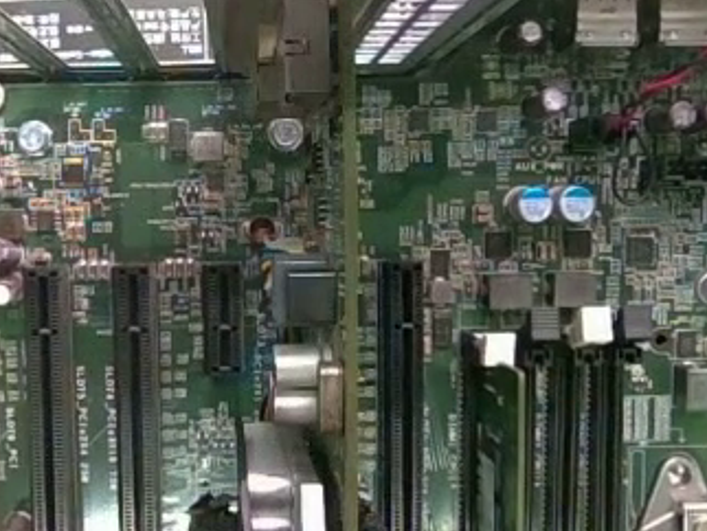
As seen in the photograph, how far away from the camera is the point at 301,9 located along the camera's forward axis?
0.136 metres

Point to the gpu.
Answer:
(345, 389)

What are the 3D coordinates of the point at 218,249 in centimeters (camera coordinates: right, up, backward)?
(-3.2, 0.4, -20.0)

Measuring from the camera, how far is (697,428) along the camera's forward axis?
0.217 meters

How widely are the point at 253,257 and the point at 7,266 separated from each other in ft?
0.187

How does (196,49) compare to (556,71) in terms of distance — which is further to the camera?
(556,71)

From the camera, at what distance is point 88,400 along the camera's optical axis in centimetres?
19.8

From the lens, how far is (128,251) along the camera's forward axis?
198 millimetres

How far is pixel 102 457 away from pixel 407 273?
0.084 m

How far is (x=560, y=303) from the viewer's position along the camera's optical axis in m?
0.206

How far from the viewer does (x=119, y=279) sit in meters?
0.193

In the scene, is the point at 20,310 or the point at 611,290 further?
the point at 611,290

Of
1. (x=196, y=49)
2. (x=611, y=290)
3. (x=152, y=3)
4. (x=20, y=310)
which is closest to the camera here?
(x=152, y=3)

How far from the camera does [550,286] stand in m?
0.209

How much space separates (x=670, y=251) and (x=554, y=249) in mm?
28

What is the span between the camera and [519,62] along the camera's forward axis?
8.10 inches

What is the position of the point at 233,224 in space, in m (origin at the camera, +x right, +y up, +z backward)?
(-0.028, 0.010, -0.201)
